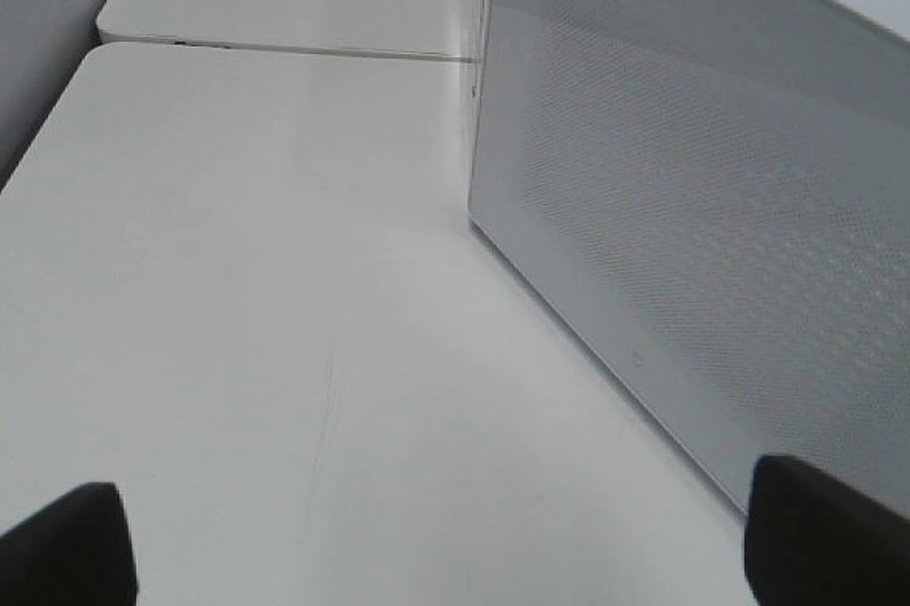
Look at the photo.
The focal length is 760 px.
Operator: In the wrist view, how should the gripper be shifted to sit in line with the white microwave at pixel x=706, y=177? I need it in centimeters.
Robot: right 11.8cm and up 1.9cm
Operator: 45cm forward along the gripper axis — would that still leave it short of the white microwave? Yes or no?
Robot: no
